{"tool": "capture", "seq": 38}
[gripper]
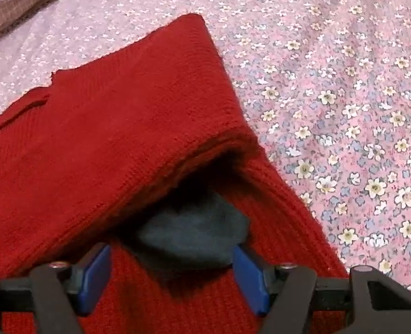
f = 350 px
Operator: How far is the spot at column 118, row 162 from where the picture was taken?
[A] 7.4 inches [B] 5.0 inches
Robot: [A] 7.4 inches
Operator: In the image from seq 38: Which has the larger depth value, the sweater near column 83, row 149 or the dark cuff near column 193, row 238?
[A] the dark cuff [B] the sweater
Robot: [B] the sweater
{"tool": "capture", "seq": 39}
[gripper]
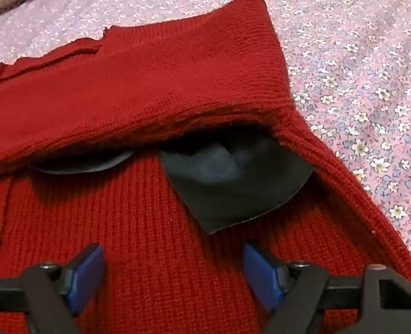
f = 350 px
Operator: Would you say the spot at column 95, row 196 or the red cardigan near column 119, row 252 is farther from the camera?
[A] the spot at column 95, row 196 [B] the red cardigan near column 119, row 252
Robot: [A] the spot at column 95, row 196
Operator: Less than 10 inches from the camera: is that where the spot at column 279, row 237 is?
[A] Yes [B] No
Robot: [A] Yes
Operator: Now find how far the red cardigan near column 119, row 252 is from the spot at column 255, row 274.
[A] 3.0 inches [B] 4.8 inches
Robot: [A] 3.0 inches
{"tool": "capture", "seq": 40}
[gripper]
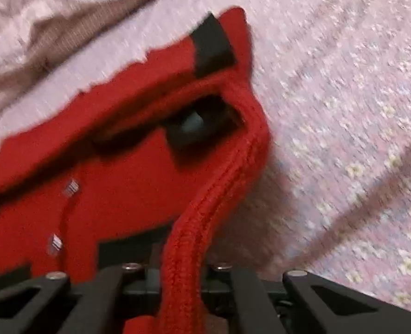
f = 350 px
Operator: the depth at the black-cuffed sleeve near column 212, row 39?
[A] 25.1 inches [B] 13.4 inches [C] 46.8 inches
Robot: [B] 13.4 inches
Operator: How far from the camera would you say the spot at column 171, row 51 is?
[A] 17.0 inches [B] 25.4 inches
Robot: [A] 17.0 inches
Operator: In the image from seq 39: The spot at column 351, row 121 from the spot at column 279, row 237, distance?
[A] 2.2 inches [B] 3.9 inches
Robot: [B] 3.9 inches
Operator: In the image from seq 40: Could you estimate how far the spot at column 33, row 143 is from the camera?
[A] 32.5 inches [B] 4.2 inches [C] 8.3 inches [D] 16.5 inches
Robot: [D] 16.5 inches
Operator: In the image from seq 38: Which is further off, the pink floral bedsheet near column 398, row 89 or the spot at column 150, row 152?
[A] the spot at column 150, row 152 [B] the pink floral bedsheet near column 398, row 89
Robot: [B] the pink floral bedsheet near column 398, row 89
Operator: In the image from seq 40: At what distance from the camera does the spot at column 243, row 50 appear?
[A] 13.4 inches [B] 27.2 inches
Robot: [A] 13.4 inches
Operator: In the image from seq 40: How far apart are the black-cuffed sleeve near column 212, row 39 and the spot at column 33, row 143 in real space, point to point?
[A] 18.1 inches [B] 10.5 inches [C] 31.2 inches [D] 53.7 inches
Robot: [B] 10.5 inches
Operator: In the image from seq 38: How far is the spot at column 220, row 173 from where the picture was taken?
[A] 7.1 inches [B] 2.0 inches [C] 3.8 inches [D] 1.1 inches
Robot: [A] 7.1 inches
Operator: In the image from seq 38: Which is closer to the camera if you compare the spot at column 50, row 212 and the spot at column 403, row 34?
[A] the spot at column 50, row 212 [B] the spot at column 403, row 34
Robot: [A] the spot at column 50, row 212
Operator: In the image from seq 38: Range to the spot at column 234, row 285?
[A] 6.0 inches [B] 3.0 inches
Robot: [A] 6.0 inches
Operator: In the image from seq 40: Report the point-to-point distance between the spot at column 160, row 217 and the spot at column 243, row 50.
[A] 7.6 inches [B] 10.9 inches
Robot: [A] 7.6 inches
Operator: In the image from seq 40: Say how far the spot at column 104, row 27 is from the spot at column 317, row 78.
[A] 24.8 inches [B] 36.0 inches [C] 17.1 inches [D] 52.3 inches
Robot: [A] 24.8 inches
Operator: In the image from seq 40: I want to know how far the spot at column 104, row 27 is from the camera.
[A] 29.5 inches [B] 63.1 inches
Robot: [A] 29.5 inches
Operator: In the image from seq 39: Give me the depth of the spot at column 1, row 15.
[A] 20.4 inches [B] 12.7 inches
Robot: [A] 20.4 inches
